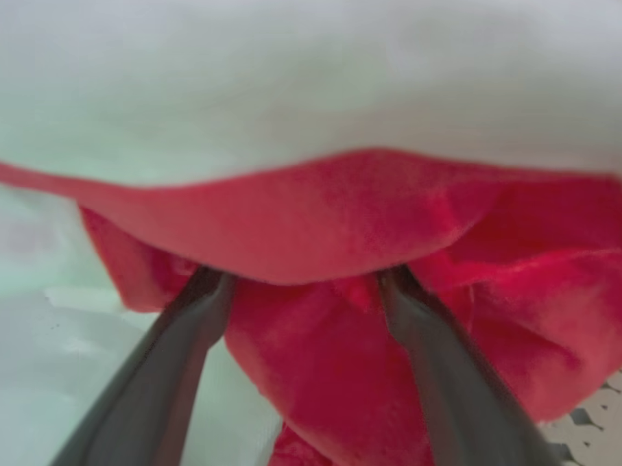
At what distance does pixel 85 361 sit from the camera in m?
0.113

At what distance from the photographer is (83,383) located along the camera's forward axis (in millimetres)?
113

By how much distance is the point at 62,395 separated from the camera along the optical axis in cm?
11.0

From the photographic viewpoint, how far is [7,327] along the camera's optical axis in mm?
101

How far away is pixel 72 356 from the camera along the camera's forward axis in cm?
11.1

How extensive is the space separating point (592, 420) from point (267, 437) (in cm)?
11.2

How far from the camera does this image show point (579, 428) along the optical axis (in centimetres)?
11.3

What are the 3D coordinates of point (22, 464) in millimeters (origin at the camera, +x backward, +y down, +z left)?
(-104, 79, 97)

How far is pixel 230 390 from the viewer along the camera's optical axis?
125mm

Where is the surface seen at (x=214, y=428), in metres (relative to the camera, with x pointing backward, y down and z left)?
(-0.127, 0.075, 0.037)

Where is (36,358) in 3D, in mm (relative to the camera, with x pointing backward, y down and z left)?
(-106, 42, 92)

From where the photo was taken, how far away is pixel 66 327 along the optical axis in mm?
110

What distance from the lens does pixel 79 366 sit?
4.42 inches
